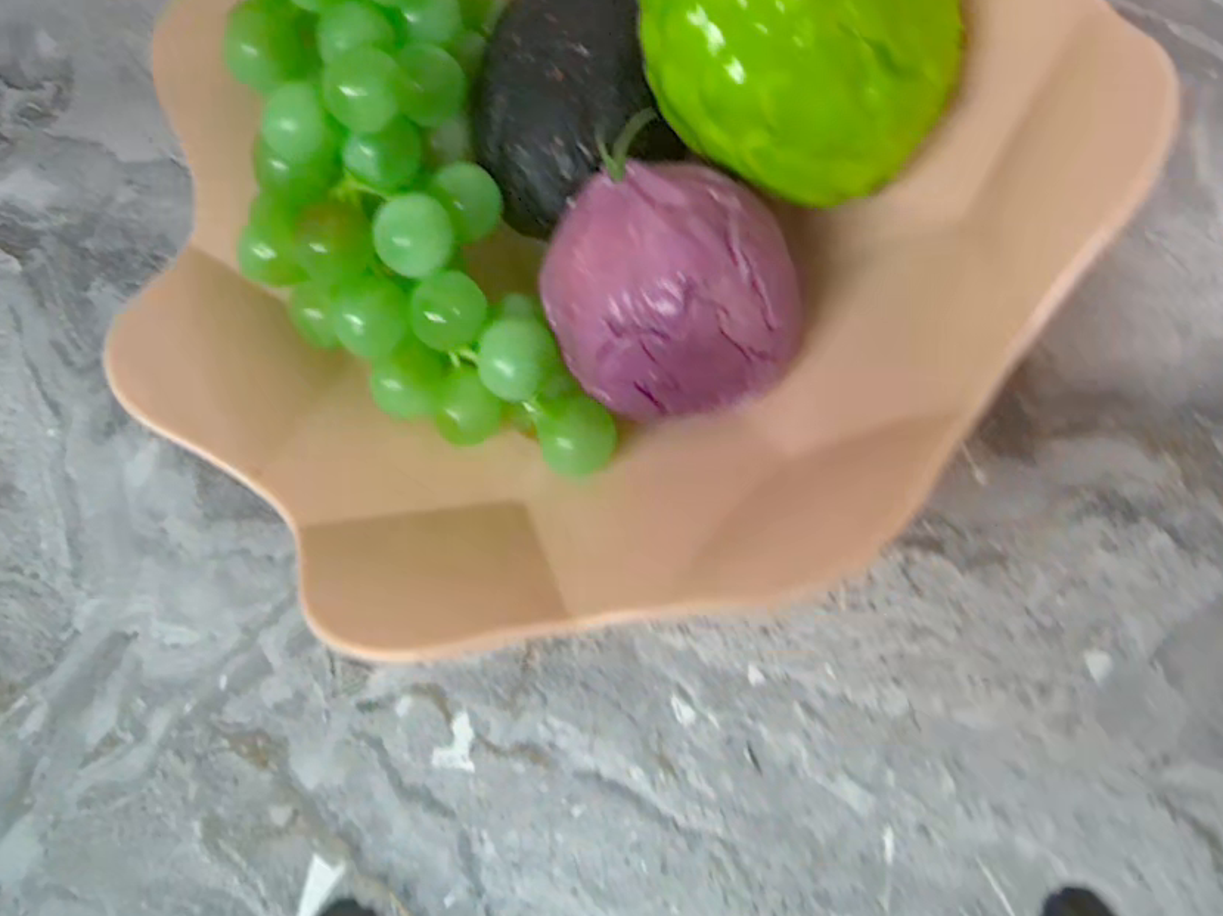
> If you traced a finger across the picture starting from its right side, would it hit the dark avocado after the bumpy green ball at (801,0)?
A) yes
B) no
A)
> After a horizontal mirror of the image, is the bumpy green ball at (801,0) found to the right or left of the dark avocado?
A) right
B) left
B)
